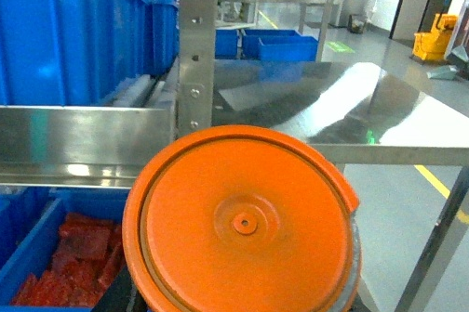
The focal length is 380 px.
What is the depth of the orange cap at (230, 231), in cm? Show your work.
Real size ≈ 4.0 cm
Edges: (137, 182), (341, 291)
Size in pixels = √((341 - 137)² + (291 - 182)²) = 231 px
Distance from the camera = focal length × real size / size in pixels = 380 × 4.0 / 231 = 6.6 cm
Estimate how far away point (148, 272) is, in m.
0.064
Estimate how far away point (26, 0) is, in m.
0.368
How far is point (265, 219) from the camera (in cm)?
6.6
